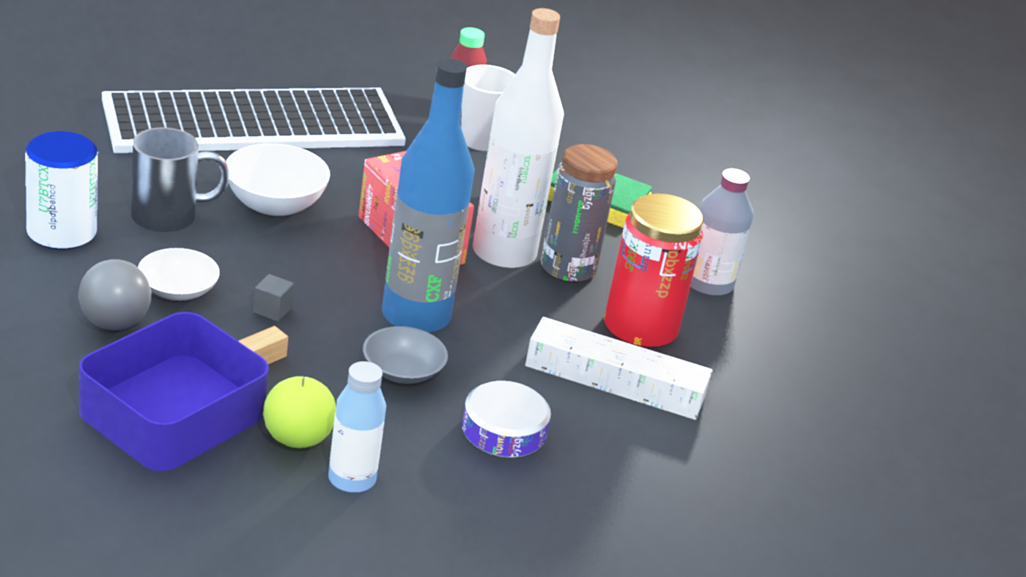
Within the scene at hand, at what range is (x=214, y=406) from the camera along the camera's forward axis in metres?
1.57

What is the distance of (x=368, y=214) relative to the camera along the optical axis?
6.418 feet

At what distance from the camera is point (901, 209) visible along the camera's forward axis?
7.168 feet

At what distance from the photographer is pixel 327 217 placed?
1967 mm

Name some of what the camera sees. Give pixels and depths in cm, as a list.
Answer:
- ball [114, 294]: 168.5 cm
- bowl [179, 273]: 182.3 cm

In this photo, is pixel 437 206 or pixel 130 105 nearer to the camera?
pixel 437 206

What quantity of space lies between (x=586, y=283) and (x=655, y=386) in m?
0.23

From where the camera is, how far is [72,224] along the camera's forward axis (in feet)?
5.96

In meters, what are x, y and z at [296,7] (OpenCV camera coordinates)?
(-0.308, -0.400, 2.407)

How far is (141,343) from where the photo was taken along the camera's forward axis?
1.66 metres

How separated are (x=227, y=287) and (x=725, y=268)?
0.56m

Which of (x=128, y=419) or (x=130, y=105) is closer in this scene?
(x=128, y=419)

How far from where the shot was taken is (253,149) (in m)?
1.99

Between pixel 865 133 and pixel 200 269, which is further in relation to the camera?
pixel 865 133

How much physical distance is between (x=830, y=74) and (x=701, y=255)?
2.205ft

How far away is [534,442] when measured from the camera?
1.66 metres

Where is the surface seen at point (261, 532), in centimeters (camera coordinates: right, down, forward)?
(-22.6, 22.0, 152.0)

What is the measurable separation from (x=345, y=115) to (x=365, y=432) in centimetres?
69.9
